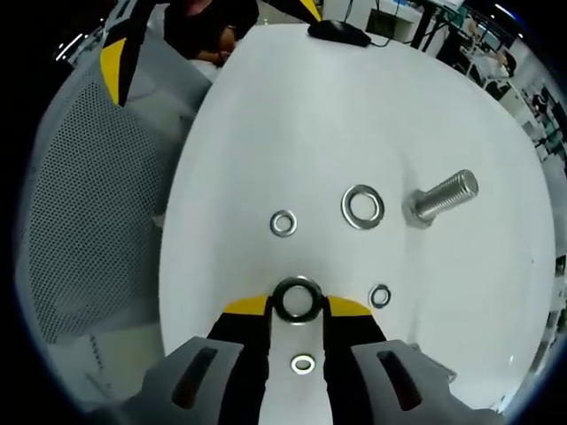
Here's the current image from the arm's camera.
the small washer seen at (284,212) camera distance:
13.7 centimeters
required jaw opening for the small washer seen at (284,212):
1.9 centimeters
